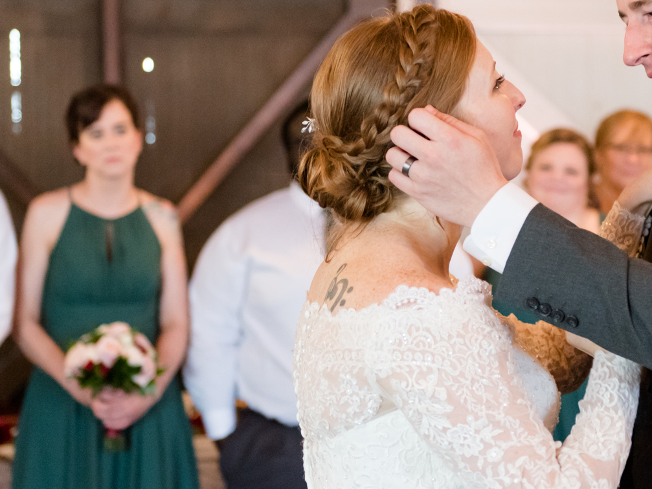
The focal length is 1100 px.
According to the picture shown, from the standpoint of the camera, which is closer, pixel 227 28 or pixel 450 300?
pixel 450 300

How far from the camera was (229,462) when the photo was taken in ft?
13.9

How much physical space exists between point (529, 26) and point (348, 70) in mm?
3132

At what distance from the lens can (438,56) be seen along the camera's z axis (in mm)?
1745

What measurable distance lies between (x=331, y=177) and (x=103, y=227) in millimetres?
2593

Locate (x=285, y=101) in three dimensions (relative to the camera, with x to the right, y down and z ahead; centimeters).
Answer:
(-17, -62, 475)

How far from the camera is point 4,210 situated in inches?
169

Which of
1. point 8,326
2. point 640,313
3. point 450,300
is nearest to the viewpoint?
point 640,313

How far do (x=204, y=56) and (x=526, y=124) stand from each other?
1424 millimetres

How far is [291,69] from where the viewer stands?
4.77 m

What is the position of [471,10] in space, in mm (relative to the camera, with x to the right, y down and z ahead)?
(630, -1012, 4687)

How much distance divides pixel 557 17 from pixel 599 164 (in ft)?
2.20

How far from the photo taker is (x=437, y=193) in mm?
1508

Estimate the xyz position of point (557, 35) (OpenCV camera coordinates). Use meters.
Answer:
(1.02, -0.92, 4.75)

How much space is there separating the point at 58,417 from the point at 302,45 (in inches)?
72.4

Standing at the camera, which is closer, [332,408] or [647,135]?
[332,408]

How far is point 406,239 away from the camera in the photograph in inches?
71.5

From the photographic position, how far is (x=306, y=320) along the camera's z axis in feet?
6.03

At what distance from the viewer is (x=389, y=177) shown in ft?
5.33

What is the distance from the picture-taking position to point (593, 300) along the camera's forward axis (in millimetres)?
1404

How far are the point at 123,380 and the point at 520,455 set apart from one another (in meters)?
2.59

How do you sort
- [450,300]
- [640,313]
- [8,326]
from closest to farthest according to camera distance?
[640,313], [450,300], [8,326]
